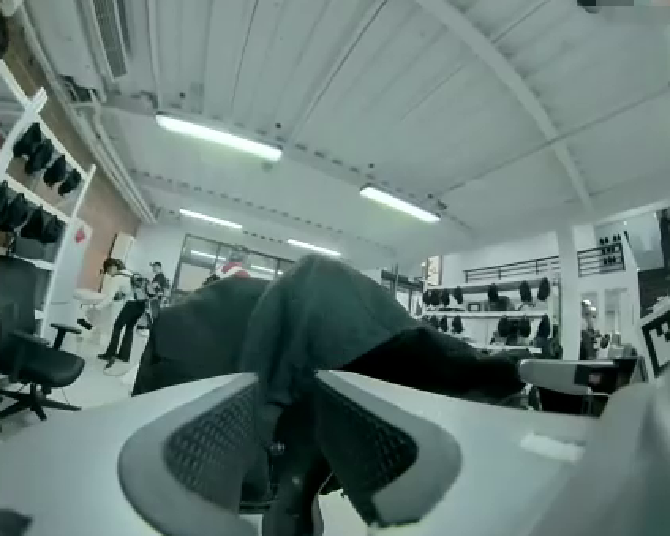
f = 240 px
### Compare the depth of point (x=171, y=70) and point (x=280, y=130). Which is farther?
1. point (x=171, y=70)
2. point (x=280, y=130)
2. point (x=280, y=130)

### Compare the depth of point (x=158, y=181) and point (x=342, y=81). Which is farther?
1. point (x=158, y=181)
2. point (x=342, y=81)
1. point (x=158, y=181)

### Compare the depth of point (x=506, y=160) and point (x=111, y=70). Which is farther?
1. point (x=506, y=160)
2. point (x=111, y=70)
1. point (x=506, y=160)

